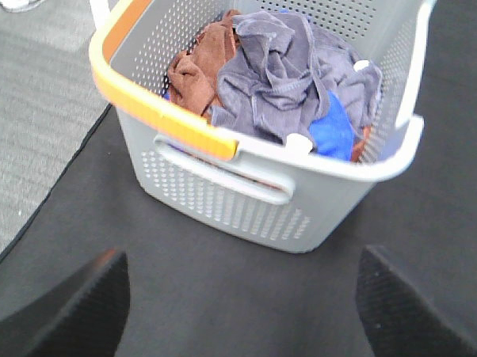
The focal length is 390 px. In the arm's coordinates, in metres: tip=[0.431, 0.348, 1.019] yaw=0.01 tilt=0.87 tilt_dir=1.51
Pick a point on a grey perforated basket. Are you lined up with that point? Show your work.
Grey perforated basket: pixel (276, 199)
Going straight down, the gripper lands at: (207, 350)
Gap right in the image ≈ 0.046 m
Gap up in the image ≈ 0.103 m
Image right, in the arm's axes = (cos(yaw), sin(yaw)) = (cos(0.01), sin(0.01)) = (1.000, 0.010)
Image up, in the arm's axes = (-sin(yaw), cos(yaw)) = (-0.010, 1.000)
Move = gap right · image right + gap up · image up = 0.046 · (1.000, 0.010) + 0.103 · (-0.010, 1.000) = (0.045, 0.103) m
New position = tip + move = (0.431, 0.348) + (0.045, 0.103) = (0.476, 0.451) m
Distance to move = √(0.045² + 0.103²) = 0.112 m
Lined up (within 0.02 m)? 0.112 ≥ 0.02, so no
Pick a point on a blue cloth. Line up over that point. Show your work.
Blue cloth: pixel (331, 131)
Going straight down, the gripper lands at: (207, 350)
Gap right in the image ≈ 0.126 m
Gap up in the image ≈ 0.222 m
Image right, in the arm's axes = (cos(yaw), sin(yaw)) = (cos(0.01), sin(0.01)) = (1.000, 0.010)
Image up, in the arm's axes = (-sin(yaw), cos(yaw)) = (-0.010, 1.000)
Move = gap right · image right + gap up · image up = 0.126 · (1.000, 0.010) + 0.222 · (-0.010, 1.000) = (0.124, 0.223) m
New position = tip + move = (0.431, 0.348) + (0.124, 0.223) = (0.555, 0.571) m
Distance to move = √(0.124² + 0.223²) = 0.255 m
Lined up before the move (within 0.02 m)? 0.255 ≥ 0.02, so no
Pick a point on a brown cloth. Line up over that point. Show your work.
Brown cloth: pixel (193, 70)
Going straight down, the gripper lands at: (207, 350)
Gap right in the image ≈ -0.032 m
Gap up in the image ≈ 0.285 m
Image right, in the arm's axes = (cos(yaw), sin(yaw)) = (cos(0.01), sin(0.01)) = (1.000, 0.010)
Image up, in the arm's axes = (-sin(yaw), cos(yaw)) = (-0.010, 1.000)
Move = gap right · image right + gap up · image up = -0.032 · (1.000, 0.010) + 0.285 · (-0.010, 1.000) = (-0.035, 0.285) m
New position = tip + move = (0.431, 0.348) + (-0.035, 0.285) = (0.396, 0.633) m
Distance to move = √((-0.035)² + 0.285²) = 0.287 m
Lined up before the move (within 0.02 m)? 0.287 ≥ 0.02, so no
